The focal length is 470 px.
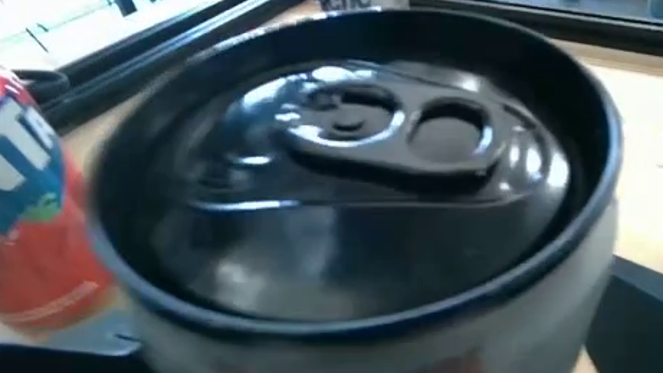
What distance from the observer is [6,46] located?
2433 mm

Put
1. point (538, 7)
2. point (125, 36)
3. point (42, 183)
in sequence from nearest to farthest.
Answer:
point (42, 183), point (538, 7), point (125, 36)

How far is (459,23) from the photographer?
10.2 centimetres

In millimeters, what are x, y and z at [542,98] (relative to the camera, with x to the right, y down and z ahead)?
(42, -17, 88)

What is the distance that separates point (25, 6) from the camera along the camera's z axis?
7.971 ft

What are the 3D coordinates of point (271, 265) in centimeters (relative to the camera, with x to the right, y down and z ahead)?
(-0.9, 1.2, 7.3)

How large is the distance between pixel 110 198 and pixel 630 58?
375 mm

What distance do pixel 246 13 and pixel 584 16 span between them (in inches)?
12.39

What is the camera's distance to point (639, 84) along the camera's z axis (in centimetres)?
30.3

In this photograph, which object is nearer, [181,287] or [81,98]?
[181,287]

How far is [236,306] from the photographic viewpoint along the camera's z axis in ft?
0.235

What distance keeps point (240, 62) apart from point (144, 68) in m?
0.343

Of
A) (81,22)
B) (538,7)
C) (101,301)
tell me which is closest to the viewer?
(101,301)

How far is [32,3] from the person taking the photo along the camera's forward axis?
244.4cm

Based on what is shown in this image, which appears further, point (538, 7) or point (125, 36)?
point (125, 36)

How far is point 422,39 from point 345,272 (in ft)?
0.207

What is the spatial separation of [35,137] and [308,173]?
16.7 centimetres

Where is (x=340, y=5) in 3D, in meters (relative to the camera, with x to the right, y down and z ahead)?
(0.006, -0.109, 0.280)

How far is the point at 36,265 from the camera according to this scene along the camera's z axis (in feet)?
0.704

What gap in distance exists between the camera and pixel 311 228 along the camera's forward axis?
0.075m

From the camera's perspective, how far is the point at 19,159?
7.66 inches

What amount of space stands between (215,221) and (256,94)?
0.110 ft

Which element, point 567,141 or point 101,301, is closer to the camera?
point 567,141
